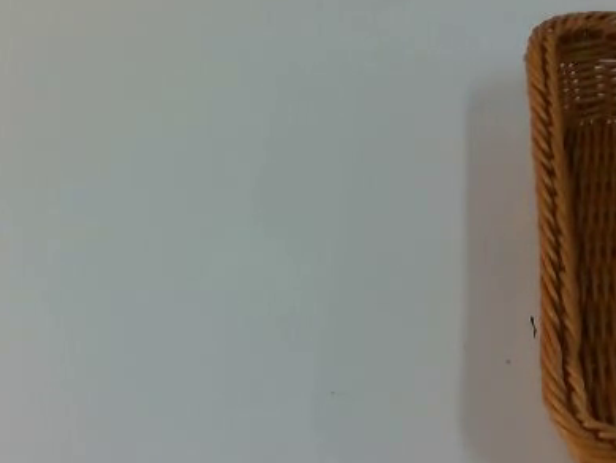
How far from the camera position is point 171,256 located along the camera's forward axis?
53.0 centimetres

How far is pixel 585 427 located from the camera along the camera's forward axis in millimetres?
382

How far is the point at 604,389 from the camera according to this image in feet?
1.492

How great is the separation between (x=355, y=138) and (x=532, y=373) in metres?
0.192

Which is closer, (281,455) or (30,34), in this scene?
(281,455)

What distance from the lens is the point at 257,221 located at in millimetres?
549

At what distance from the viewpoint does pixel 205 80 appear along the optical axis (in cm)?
63.9

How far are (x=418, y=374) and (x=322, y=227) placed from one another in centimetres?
11.0

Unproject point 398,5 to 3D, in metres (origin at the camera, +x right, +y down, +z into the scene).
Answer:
(0.062, -0.157, 0.694)

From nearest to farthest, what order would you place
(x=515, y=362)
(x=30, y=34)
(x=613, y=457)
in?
(x=613, y=457) → (x=515, y=362) → (x=30, y=34)

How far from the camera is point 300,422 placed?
1.500 ft

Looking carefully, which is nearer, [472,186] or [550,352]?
[550,352]

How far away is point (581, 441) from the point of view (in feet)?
1.246

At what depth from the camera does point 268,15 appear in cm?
68.8

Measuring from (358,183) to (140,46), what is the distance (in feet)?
0.651

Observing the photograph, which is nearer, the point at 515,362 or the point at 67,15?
the point at 515,362

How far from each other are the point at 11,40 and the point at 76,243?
208 mm

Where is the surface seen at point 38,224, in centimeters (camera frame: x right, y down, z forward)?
(-15.3, -0.4, 54.6)

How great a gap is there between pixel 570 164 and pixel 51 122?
1.029 feet

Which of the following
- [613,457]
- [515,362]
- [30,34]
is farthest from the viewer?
[30,34]

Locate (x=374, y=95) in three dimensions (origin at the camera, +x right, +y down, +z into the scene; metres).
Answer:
(0.042, -0.086, 0.626)

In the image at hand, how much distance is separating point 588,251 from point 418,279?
8.7 centimetres

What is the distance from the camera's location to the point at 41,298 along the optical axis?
50.8 centimetres
